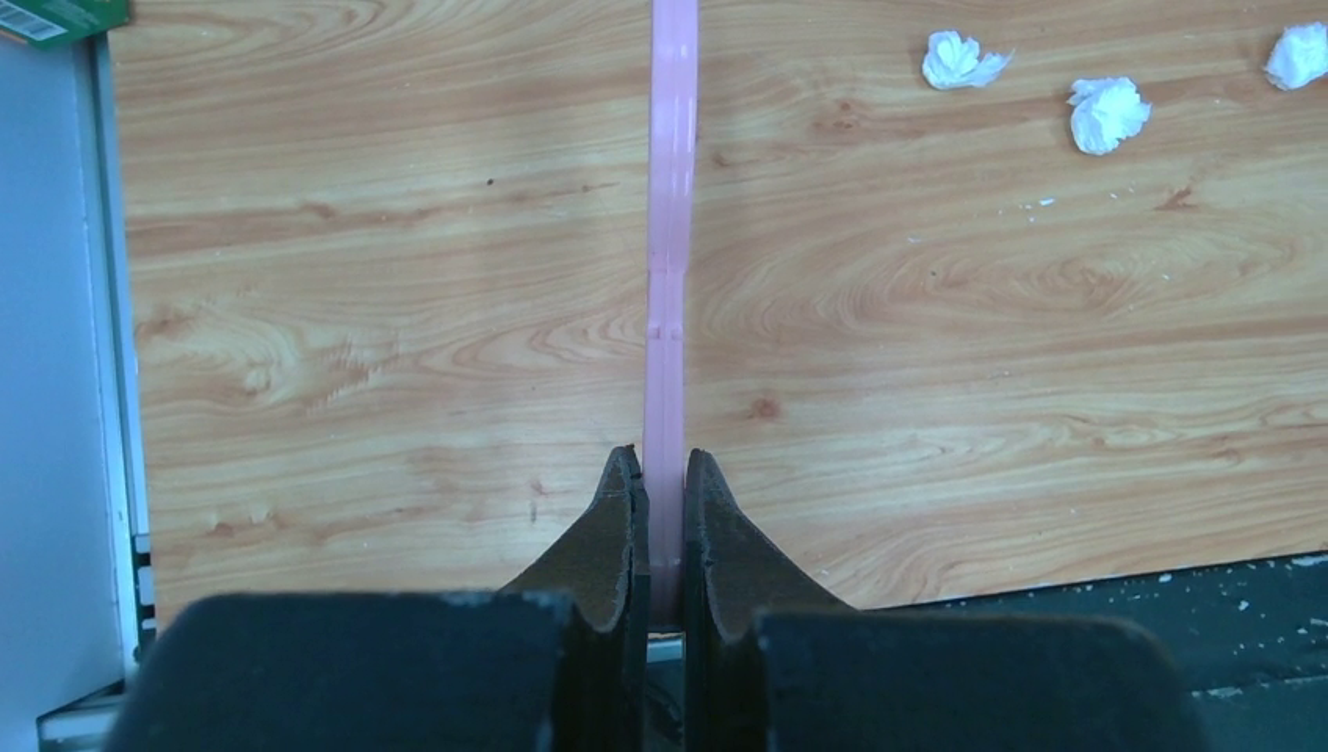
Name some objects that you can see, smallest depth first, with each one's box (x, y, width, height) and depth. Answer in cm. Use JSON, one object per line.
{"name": "crumpled white tissue", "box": [1068, 77, 83, 78], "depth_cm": 35.8}
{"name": "crumpled white tissue", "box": [922, 30, 88, 59], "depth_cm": 36.5}

